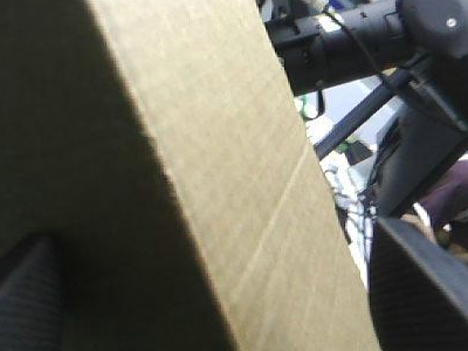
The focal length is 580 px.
<question>Seen from my wrist camera, is the box seen at [73, 98] above or below my line, and how far?</question>
<answer>37 mm up</answer>
<question>Looking at this photo, what's the depth of the box seen at [73, 98]?</question>
<answer>About 107 mm</answer>
<question>Quick one: lateral offset from the jaws to the box seen at [73, 98]?</question>
<answer>26 mm to the left</answer>
